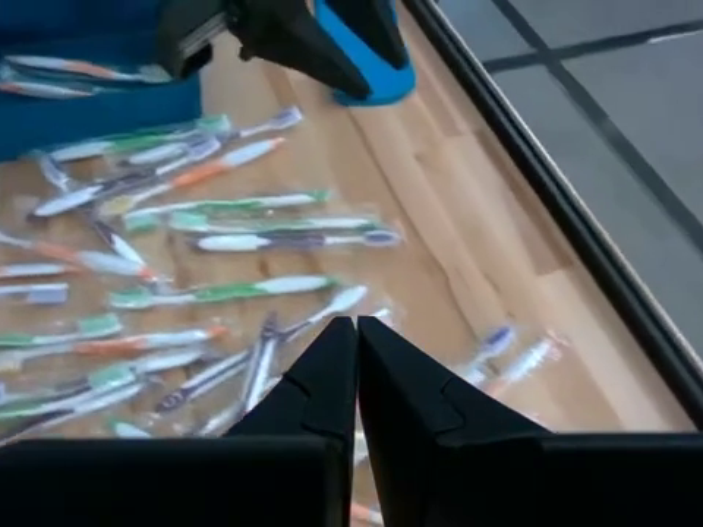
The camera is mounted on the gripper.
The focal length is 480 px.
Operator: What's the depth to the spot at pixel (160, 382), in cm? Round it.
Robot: 35 cm, roughly.
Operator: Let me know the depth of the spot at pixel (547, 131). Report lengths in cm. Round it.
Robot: Depth: 174 cm.
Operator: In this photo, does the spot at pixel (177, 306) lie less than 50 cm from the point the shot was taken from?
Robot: yes
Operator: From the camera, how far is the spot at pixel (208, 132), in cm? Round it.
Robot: Its depth is about 46 cm.
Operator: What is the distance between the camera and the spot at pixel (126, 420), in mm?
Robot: It's 336 mm away.
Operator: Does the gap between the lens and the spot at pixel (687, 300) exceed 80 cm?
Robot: yes
